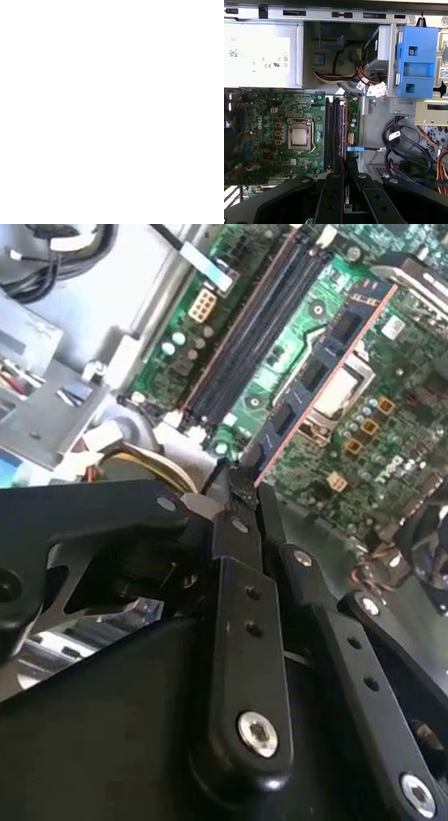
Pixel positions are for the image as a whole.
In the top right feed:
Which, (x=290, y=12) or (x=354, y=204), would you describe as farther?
(x=290, y=12)

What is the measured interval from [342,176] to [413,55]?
0.558ft

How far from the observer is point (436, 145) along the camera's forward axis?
0.344 metres

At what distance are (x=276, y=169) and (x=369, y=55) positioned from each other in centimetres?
28.4

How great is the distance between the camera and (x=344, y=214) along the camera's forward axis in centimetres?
8.3

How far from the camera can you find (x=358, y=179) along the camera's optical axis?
4.53 inches

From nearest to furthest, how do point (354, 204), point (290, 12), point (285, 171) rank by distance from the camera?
1. point (354, 204)
2. point (290, 12)
3. point (285, 171)

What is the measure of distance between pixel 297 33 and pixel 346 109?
17.9cm

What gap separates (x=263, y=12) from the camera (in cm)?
21.1

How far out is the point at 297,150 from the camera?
383 millimetres

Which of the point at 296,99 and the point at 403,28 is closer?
the point at 403,28

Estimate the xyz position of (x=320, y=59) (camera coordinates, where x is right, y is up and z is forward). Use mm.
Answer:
(-32, 107, 374)

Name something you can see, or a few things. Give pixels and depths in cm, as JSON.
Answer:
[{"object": "ram", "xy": [343, 126], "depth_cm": 36.7}, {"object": "green motherboard", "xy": [269, 117], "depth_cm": 37.6}]

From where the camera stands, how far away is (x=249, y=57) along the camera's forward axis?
0.224 meters

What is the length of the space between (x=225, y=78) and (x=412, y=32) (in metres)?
0.233

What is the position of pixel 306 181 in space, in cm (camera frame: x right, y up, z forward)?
(-1.7, -4.0, 10.6)

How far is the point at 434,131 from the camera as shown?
0.368 metres

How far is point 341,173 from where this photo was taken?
4.89 inches
